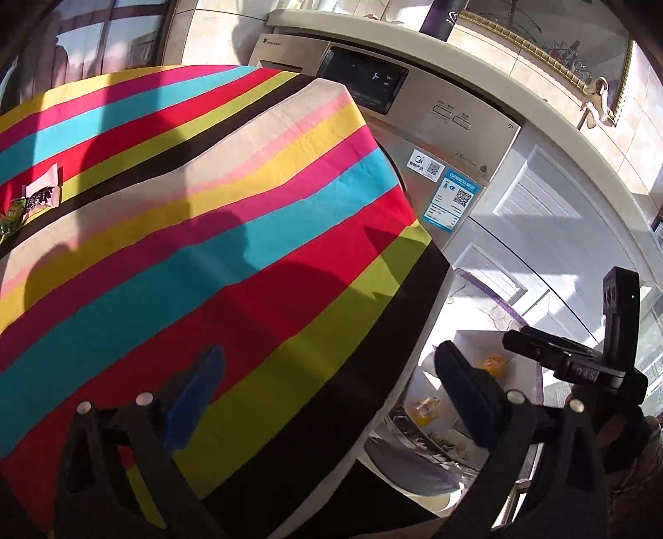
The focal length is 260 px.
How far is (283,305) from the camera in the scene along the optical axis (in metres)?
0.213

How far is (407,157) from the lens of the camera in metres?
0.399

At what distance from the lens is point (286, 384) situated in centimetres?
16.7

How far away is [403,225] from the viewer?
376 millimetres

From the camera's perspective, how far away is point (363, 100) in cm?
37.8

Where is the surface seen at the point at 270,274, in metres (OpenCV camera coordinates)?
(-0.055, 0.001, 0.233)

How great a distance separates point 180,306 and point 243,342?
0.061 metres

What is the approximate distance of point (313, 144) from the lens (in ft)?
1.166

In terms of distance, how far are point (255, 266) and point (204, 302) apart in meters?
0.062

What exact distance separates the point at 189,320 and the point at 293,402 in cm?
10.0

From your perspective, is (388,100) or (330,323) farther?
(388,100)

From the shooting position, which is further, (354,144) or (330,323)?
(354,144)

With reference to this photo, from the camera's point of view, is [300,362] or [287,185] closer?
[300,362]

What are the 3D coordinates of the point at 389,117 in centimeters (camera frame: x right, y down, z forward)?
(10.2, -26.8, 37.3)

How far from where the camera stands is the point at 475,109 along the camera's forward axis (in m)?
0.302

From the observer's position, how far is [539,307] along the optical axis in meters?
0.449

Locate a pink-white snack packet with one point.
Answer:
(42, 193)

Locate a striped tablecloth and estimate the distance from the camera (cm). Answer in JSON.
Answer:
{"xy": [207, 207], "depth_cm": 27.0}

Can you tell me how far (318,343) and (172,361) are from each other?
0.375ft
